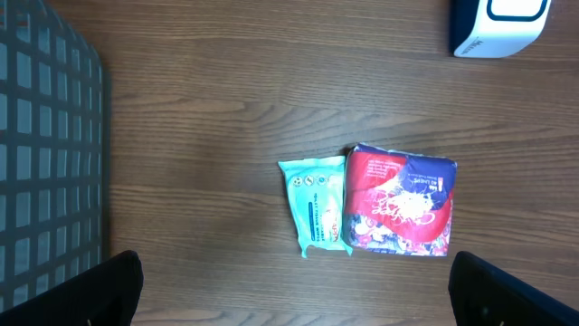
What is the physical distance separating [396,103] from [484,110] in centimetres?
12.9

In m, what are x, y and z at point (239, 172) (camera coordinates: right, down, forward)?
(-0.070, 0.011, 0.399)

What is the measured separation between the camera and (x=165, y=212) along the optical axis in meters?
0.39

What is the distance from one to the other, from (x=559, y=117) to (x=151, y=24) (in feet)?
1.95

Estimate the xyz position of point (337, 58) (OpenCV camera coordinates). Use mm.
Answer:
(65, -147, 408)

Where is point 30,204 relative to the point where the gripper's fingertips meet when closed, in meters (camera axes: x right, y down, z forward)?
(-0.207, -0.002, 0.137)

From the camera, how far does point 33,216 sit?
0.772 ft

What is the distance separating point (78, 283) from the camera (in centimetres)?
7.1

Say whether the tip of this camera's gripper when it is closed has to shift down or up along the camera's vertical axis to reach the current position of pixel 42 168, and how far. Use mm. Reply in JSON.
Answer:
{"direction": "up", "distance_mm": 30}

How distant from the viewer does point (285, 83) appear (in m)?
0.40

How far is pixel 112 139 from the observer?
0.39 meters

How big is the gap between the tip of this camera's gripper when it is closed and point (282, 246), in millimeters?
315

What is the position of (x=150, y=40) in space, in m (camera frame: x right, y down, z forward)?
(-0.191, -0.169, 0.397)

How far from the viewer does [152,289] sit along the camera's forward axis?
1.285 feet

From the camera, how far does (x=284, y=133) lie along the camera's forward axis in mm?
403

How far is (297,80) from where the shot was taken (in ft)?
1.33

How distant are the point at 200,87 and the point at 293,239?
0.24m

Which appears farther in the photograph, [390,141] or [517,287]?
[390,141]

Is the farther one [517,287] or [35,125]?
[35,125]

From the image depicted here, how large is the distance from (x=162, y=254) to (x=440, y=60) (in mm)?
469

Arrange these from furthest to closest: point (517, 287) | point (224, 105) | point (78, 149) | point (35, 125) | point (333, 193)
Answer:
point (224, 105), point (333, 193), point (78, 149), point (35, 125), point (517, 287)

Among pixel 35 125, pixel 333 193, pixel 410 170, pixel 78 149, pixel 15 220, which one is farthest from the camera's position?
pixel 333 193

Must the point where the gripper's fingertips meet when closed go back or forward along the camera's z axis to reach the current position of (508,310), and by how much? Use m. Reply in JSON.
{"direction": "back", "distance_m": 0.032}

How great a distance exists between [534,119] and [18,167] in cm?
59.7

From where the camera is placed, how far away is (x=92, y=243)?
13.08 inches

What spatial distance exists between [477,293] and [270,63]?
14.94 inches

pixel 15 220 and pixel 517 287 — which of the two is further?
pixel 15 220
